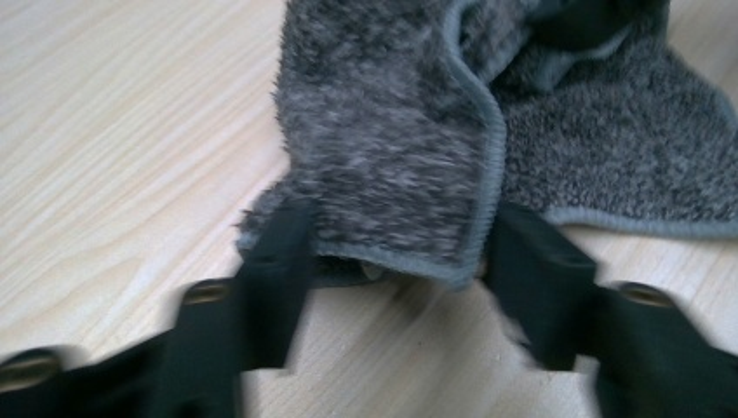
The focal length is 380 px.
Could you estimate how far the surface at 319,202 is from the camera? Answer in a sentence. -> The surface at 319,202 sits about 9.3 cm away.
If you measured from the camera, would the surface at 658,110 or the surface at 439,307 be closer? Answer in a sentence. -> The nearer one is the surface at 439,307.
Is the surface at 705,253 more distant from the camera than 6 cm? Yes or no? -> Yes.
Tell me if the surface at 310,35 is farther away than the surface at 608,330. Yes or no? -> Yes.
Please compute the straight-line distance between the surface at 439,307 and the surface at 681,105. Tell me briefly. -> About 12.6 cm apart.
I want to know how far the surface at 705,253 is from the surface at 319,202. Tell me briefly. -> About 12.7 cm.
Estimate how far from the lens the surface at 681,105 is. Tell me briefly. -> 14.9 cm or so.
